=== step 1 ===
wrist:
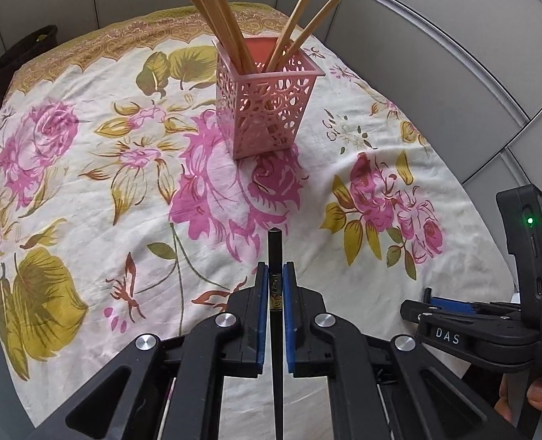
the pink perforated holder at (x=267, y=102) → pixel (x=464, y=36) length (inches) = 25.9
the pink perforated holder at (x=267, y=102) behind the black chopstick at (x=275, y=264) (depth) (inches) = 3.0
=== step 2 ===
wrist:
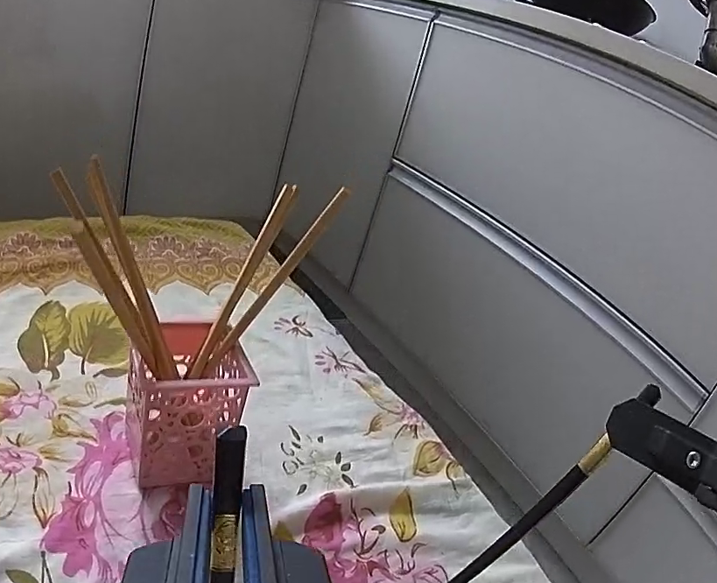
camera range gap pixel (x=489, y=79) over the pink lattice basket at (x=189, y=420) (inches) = 21.4
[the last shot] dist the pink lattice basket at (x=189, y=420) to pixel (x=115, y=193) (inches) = 38.9
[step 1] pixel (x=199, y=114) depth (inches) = 10.7
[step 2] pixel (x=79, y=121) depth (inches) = 40.0
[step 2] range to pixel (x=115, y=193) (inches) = 45.6
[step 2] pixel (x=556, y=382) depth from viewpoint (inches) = 32.4
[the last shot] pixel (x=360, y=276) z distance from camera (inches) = 47.0
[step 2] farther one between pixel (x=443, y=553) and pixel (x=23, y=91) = pixel (x=23, y=91)
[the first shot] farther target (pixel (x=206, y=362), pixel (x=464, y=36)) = pixel (x=464, y=36)
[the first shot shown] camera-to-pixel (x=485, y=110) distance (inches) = 17.8
